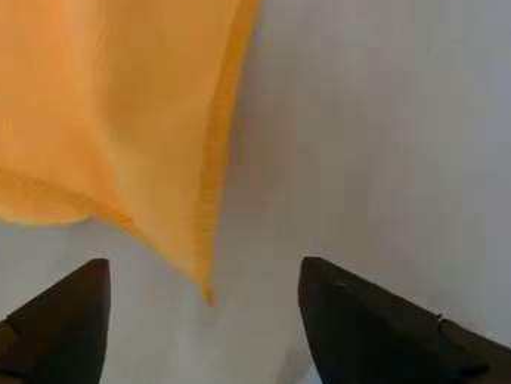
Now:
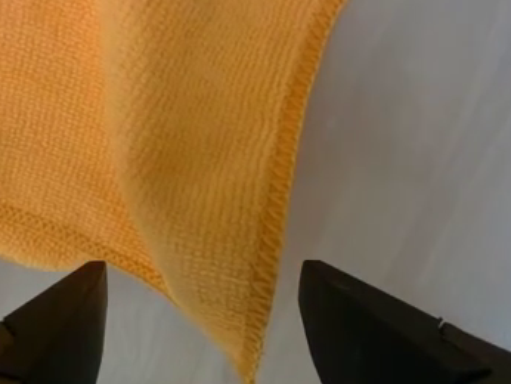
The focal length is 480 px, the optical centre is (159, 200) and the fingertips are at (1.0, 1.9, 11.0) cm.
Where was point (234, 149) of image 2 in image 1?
[184, 93]
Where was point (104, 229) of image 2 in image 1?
[80, 180]
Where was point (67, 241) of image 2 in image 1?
[48, 194]
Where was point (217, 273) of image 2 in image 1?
[173, 199]
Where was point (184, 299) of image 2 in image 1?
[149, 223]
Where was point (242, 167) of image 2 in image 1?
[191, 107]
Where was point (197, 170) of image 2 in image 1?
[153, 114]
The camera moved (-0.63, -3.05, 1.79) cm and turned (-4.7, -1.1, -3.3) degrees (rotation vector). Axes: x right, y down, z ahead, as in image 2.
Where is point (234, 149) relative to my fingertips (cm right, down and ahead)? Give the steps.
Same point in image 1: (184, 93)
Lens distortion: small
Corrected for the turn = (184, 93) rotated by (4.7, 1.1, 3.3) degrees = (201, 53)
Shift in y = 53 − 149 = -96 px
Pixels from centre = 53 − 200 = -147 px
Depth = (focal length × move down − pixels from centre × move ahead) ÷ shift = (480 × (-3.05) − (-147) × 1.79) ÷ (-96) = (-1464 − (-263.13)) ÷ (-96) = -1200.87 ÷ (-96) = 12.5 cm
Right of the camera = (x − centre x) × depth ÷ focal length = (234 − 159) × 12.5 ÷ 480 = 2.0 cm
Down from the camera = (y − centre y) × depth ÷ focal length = (149 − 200) × 12.5 ÷ 480 = -1.3 cm
From the fingertips = (right, down, depth) − fingertips = (2.0, -1.3, 12.5) − (1.0, 1.9, 11.0) = (1.0, -3.2, 1.5) cm
Would closing now pinch that exact spot? no
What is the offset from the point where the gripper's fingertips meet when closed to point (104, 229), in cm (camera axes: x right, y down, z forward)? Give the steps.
Same point in image 1: (80, 180)
Lens distortion: small
Corrected for the turn = (80, 180) rotated by (4.7, 1.1, 3.3) degrees = (91, 136)
Shift in y = 136 − 229 = -93 px
Pixels from centre = 136 − 200 = -64 px
Depth = (focal length × move down − pixels from centre × move ahead) ÷ shift = (480 × (-3.05) − (-64) × 1.79) ÷ (-93) = (-1464 − (-114.56)) ÷ (-93) = -1349.44 ÷ (-93) = 14.5 cm
Right of the camera = (x − centre x) × depth ÷ focal length = (104 − 159) × 14.5 ÷ 480 = -1.7 cm
Down from the camera = (y − centre y) × depth ÷ focal length = (229 − 200) × 14.5 ÷ 480 = 0.9 cm
From the fingertips = (right, down, depth) − fingertips = (-1.7, 0.9, 14.5) − (1.0, 1.9, 11.0) = (-2.7, -1.0, 3.5) cm
Would closing now pinch that exact spot? no
